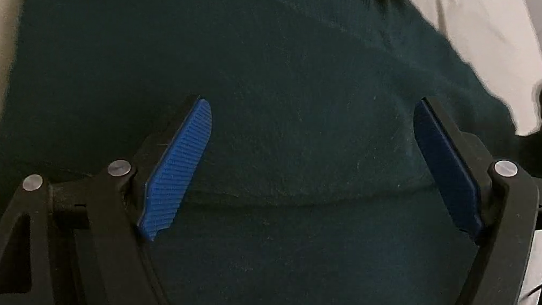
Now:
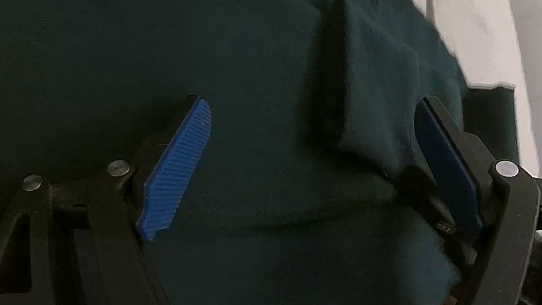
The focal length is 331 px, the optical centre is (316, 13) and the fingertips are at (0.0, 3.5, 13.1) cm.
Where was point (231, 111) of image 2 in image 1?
[240, 110]
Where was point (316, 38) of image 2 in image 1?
[323, 46]
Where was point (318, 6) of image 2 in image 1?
[327, 19]
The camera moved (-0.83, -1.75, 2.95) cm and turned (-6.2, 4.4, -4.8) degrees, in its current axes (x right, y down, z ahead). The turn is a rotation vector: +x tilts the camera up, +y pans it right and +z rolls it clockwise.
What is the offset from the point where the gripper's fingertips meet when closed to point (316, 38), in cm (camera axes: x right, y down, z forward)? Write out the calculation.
Match in image 1: (323, 46)
Lens distortion: small
With the camera's turn undone = (323, 46) rotated by (6.2, -4.4, 4.8) degrees = (296, 10)
Disparity in y = 10 - 38 = -28 px
Pixels from centre = 10 - 13 = -3 px
Depth = (focal length * move down - pixels from centre * move ahead) / disparity = (331 * (-1.75) - (-3) * 2.95) / (-28) = (-579.25 - (-8.85)) / (-28) = -570.4 / (-28) = 20.4 cm
Right of the camera = (x - centre x) * depth / focal length = (316 - 316) * 20.4 / 331 = 0.0 cm
Down from the camera = (y - centre y) * depth / focal length = (38 - 13) * 20.4 / 331 = 1.5 cm
From the fingertips = (right, down, depth) - fingertips = (0.0, 1.5, 20.4) - (0.0, 3.5, 13.1) = (0.0, -2.0, 7.3) cm
If I closed now, would that point be between the fingertips? no
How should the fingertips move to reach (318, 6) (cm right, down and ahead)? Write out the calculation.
Match in image 1: (327, 19)
Lens distortion: small
With the camera's turn undone = (327, 19) rotated by (6.2, -4.4, 4.8) degrees = (303, -17)
Disparity in y = -17 - 6 = -23 px
Pixels from centre = -17 - 13 = -30 px
Depth = (focal length * move down - pixels from centre * move ahead) / disparity = (331 * (-1.75) - (-30) * 2.95) / (-23) = (-579.25 - (-88.5)) / (-23) = -490.75 / (-23) = 21.3 cm
Right of the camera = (x - centre x) * depth / focal length = (318 - 316) * 21.3 / 331 = 0.1 cm
Down from the camera = (y - centre y) * depth / focal length = (6 - 13) * 21.3 / 331 = -0.5 cm
From the fingertips = (right, down, depth) - fingertips = (0.1, -0.5, 21.3) - (0.0, 3.5, 13.1) = (0.1, -4.0, 8.2) cm
If I closed now, would that point be between the fingertips? no
